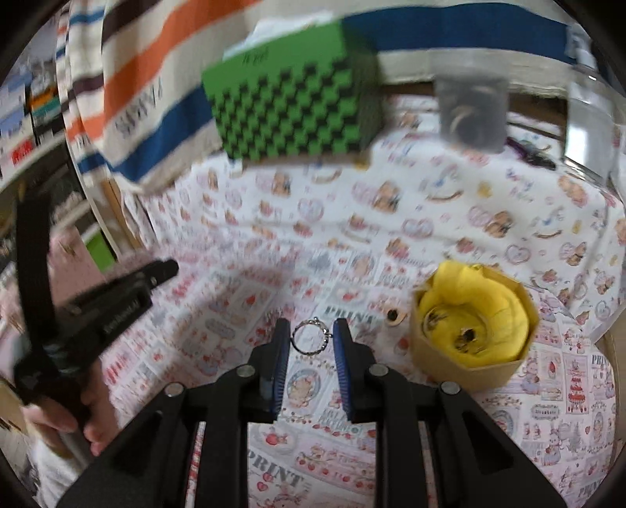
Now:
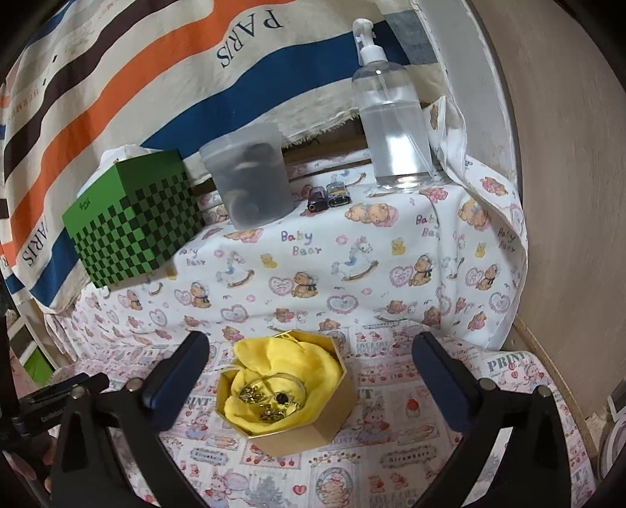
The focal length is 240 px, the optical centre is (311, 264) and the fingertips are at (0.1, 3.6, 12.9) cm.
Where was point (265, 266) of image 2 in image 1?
[477, 193]
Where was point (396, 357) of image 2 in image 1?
[542, 320]
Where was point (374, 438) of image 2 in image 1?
[530, 388]
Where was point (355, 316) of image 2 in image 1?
[517, 270]
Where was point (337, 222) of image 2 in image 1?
[551, 183]
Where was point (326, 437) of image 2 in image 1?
[502, 379]
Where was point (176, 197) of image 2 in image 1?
[372, 86]
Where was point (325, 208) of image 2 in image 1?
[539, 165]
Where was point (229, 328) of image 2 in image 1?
[398, 242]
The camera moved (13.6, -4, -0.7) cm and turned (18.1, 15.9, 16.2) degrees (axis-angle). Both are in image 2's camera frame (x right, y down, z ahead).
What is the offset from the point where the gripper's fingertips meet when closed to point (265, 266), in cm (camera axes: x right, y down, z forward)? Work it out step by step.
In image 1: (477, 193)
Lens distortion: too large to triangulate
Estimated depth ≈ 24.8 cm
Right of the camera = (x - centre x) * depth / focal length = (265 - 311) * 24.8 / 240 = -4.8 cm
Down from the camera = (y - centre y) * depth / focal length = (266 - 264) * 24.8 / 240 = 0.2 cm
From the fingertips = (right, down, depth) - fingertips = (-4.8, 0.2, 24.8) - (0.1, 3.6, 12.9) = (-4.9, -3.4, 11.9) cm
If I closed now, would that point be between the fingertips? no
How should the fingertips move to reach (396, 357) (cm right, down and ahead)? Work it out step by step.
In image 1: (542, 320)
Lens distortion: too large to triangulate
Estimated depth ≈ 22.3 cm
Right of the camera ≈ 8.8 cm
Down from the camera ≈ 9.6 cm
From the fingertips = (right, down, depth) - fingertips = (8.8, 9.6, 22.3) - (0.1, 3.6, 12.9) = (8.7, 6.0, 9.4) cm
If I closed now, would that point be between the fingertips? no
